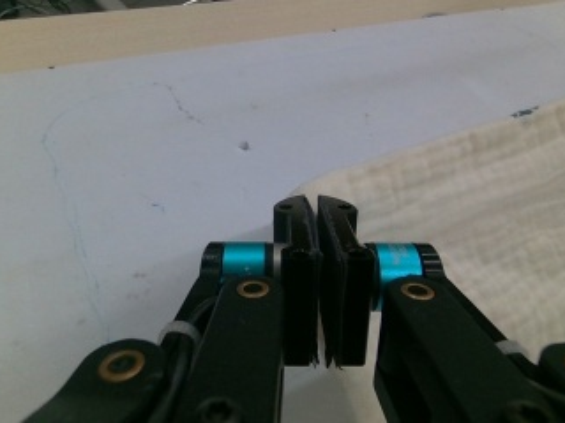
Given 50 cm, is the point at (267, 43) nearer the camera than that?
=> Yes.
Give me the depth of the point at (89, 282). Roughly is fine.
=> 15 cm.
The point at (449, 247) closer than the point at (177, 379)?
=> No.
